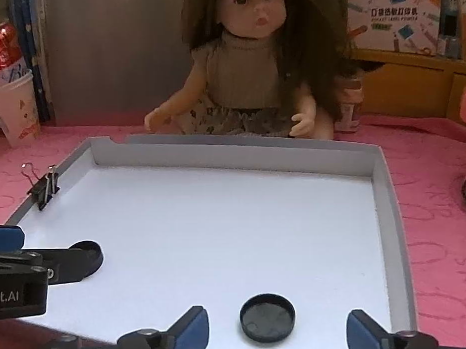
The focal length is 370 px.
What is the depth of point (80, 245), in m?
0.261
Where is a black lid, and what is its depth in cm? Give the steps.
Location: (267, 318)
Edges: (240, 314), (294, 323)
Apparent span = sqrt((294 - 240)**2 + (323 - 314)**2) = 55 px
True span ~ 3.4 cm
Distance = focal length * true span / apparent span = 370 * 3.4 / 55 = 22.9 cm
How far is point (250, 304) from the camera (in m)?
0.230
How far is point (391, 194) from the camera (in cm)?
27.8
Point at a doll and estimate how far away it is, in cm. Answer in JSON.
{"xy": [264, 32], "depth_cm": 33.5}
